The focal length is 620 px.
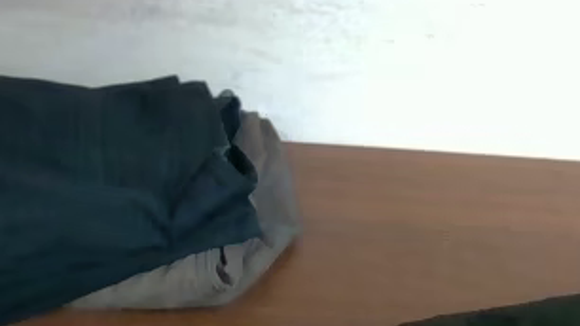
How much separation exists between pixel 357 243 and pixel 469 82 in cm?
22.5

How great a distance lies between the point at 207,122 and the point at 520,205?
0.905 ft

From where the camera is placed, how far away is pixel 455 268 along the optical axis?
439 millimetres

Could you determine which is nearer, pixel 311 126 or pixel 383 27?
pixel 383 27

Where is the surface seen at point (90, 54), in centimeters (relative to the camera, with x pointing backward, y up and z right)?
(-60.0, 10.2, -18.9)

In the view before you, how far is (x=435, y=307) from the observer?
396 millimetres

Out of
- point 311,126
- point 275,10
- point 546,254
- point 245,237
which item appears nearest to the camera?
point 245,237

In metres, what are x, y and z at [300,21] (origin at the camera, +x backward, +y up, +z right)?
(-0.578, 0.128, 0.010)

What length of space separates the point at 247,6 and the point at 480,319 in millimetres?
346

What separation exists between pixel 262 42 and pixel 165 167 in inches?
8.05

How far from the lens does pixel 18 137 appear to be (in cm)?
47.6

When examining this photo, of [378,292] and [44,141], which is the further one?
[44,141]

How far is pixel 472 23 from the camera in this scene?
57.0 cm

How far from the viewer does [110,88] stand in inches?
22.51

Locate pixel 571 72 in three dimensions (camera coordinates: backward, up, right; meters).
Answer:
(-0.586, 0.085, 0.267)

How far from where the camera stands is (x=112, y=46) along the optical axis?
596mm

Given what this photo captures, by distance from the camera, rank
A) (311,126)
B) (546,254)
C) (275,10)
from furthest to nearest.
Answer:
1. (311,126)
2. (275,10)
3. (546,254)

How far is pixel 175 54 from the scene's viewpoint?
596 millimetres

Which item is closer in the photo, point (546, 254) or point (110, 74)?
point (546, 254)

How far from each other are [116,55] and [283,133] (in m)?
0.17

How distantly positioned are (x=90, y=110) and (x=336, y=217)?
0.22 meters

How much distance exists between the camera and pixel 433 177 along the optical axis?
571 millimetres

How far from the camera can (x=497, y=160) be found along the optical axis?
0.61 metres
